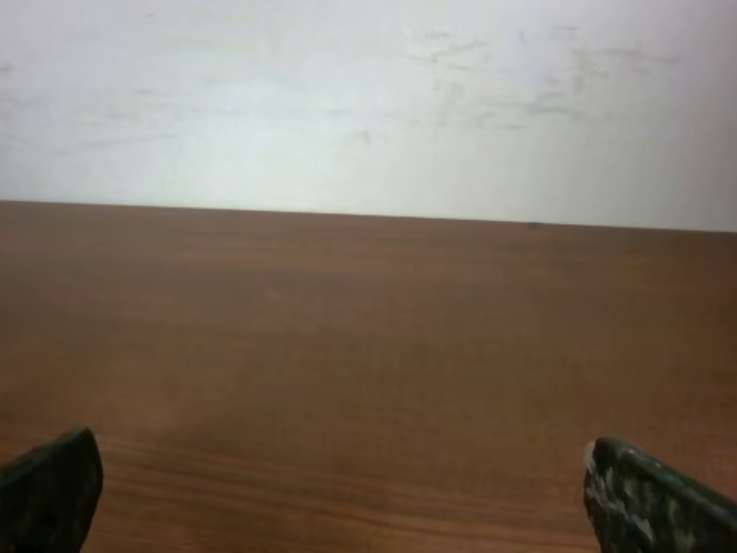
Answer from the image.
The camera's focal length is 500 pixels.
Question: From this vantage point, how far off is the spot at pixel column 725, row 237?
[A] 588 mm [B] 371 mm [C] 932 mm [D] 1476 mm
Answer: A

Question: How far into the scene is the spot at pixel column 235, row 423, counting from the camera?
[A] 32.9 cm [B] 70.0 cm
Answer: A

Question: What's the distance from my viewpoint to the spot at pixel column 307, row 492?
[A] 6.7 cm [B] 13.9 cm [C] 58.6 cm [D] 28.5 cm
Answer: D

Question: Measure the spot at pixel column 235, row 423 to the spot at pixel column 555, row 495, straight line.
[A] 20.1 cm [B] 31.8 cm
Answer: A

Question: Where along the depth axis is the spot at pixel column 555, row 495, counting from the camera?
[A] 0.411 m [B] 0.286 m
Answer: B

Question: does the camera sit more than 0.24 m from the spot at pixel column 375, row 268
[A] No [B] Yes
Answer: B

